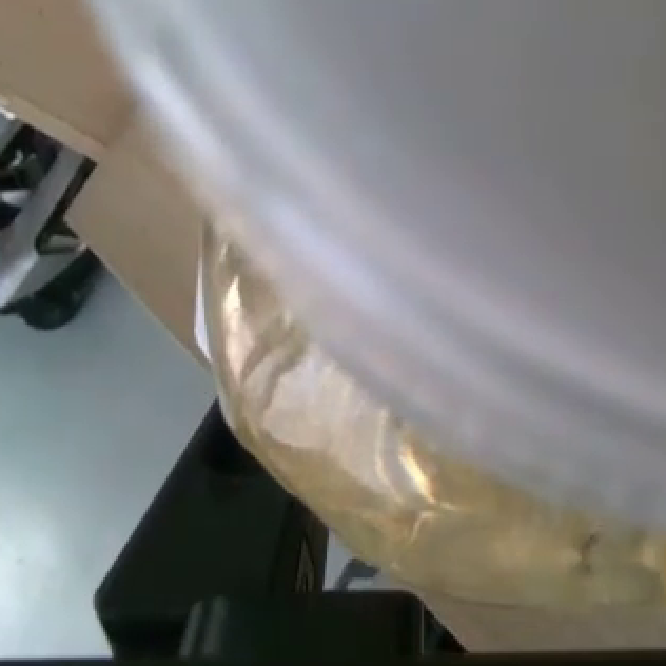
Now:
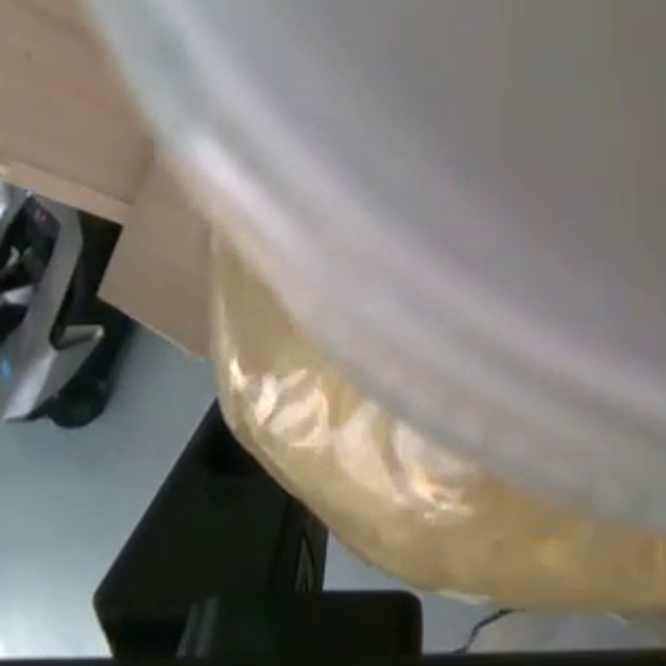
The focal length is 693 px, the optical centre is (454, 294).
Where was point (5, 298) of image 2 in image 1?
[1, 196]
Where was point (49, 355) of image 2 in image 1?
[32, 257]
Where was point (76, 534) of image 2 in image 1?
[25, 427]
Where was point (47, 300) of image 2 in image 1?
[39, 206]
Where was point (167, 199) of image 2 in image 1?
[135, 151]
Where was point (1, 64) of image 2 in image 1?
[15, 13]
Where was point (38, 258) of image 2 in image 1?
[40, 165]
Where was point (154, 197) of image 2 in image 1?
[130, 148]
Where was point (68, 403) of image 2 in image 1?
[41, 305]
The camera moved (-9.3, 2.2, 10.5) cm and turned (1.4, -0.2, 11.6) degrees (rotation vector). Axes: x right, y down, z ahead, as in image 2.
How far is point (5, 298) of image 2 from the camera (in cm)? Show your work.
In image 1: (1, 196)
Lens distortion: small
With the camera's turn undone = (1, 196) rotated by (-1.4, 0.2, -11.6) degrees = (-4, 306)
Disparity in x = -4 − 5 = -9 px, too small to triangulate
Depth ≈ 167.6 cm
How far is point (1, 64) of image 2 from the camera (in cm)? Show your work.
In image 1: (15, 13)
Lens distortion: small
With the camera's turn undone = (15, 13) rotated by (-1.4, 0.2, -11.6) degrees = (-23, 125)
Disparity in y = 125 − 64 = 61 px
Pixels from centre = 125 − 294 = -169 px
Depth = (focal length × move down − pixels from centre × move ahead) / disparity = (693 × 2.2 − (-169) × 10.5) / 61 = (1524.6 − (-1774.5)) / 61 = 3299.1 / 61 = 54.1 cm
